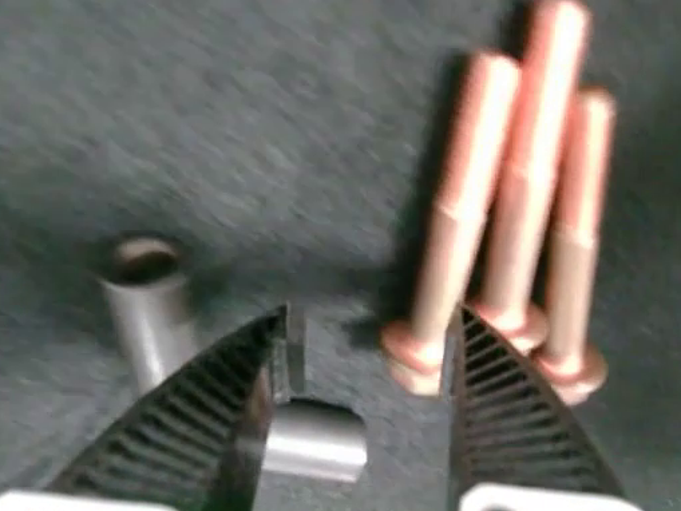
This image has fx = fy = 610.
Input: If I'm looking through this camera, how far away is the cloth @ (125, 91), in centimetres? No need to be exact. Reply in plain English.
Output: Relative to the camera, the cloth @ (125, 91) sits at a depth of 11 cm.
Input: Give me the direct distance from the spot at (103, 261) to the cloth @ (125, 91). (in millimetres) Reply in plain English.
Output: The spot at (103, 261) and the cloth @ (125, 91) are 39 mm apart.
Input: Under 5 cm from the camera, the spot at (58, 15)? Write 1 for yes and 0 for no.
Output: 0
